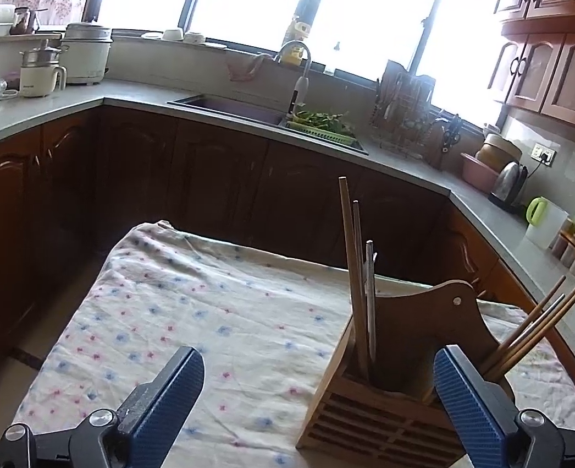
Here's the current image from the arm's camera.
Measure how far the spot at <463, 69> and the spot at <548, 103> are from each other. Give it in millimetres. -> approx 771 mm
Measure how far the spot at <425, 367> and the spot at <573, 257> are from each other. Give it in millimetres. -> approx 1026 mm
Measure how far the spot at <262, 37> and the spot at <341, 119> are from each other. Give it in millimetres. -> approx 671 mm
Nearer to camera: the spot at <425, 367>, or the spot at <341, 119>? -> Should be the spot at <425, 367>.
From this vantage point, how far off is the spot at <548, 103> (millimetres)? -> Close to 982 mm.
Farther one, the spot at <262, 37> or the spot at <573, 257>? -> The spot at <262, 37> is the farther one.
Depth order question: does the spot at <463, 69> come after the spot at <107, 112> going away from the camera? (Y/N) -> Y
